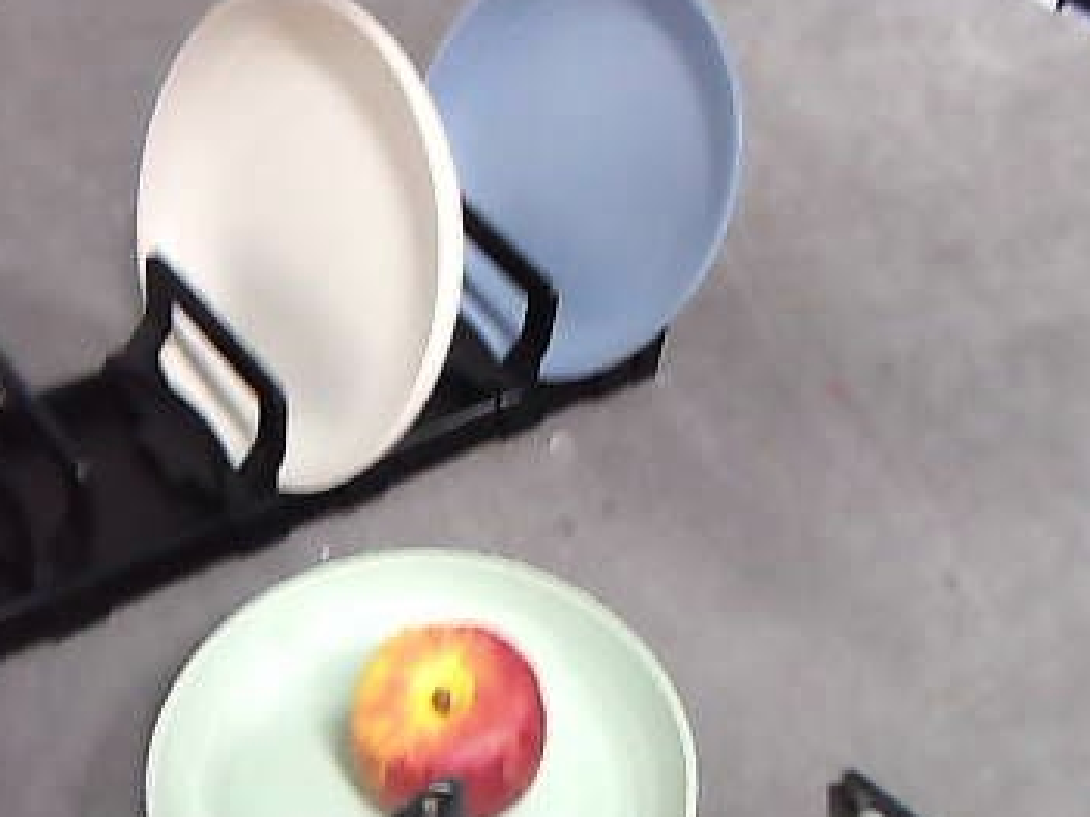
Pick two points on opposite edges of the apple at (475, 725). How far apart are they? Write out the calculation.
Physical size ≈ 6.9 cm
Edge pixels: (352, 725), (545, 725)
Apparent size = 545 - 352 = 193 px
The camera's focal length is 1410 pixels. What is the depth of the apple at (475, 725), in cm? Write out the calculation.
Distance = focal length × physical size / apparent size = 1410 × 6.9 / 193 = 50.4 cm
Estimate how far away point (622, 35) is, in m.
0.67
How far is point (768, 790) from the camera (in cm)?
57.3
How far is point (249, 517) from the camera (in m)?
0.60
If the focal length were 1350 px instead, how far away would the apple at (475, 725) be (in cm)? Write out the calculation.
Distance = focal length × physical size / apparent size = 1350 × 6.9 / 193 = 48.3 cm
